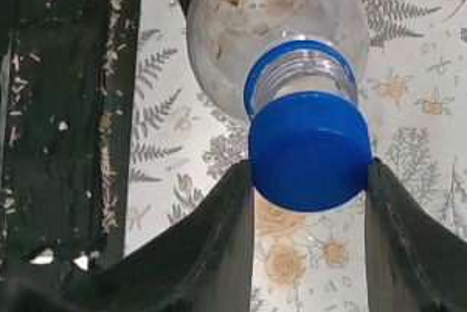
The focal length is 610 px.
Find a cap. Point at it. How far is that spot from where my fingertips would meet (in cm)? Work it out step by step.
Where the fingertips would meet: pixel (312, 175), depth ~ 14.9 cm
Cap: pixel (309, 137), depth ~ 13.9 cm
Forward = object depth - fingertip depth = 13.9 - 14.9 = -1.0 cm
Right of the fingertips ~ -0.1 cm
Down from the fingertips ~ -1.0 cm
Total distance = sqrt(forward**2 + right**2 + down**2) = sqrt((-1.0)**2 + (-0.1)**2 + (-1.0)**2) = 1.4 cm
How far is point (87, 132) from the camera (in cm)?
44.1
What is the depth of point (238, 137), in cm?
45.2
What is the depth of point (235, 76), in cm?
19.3
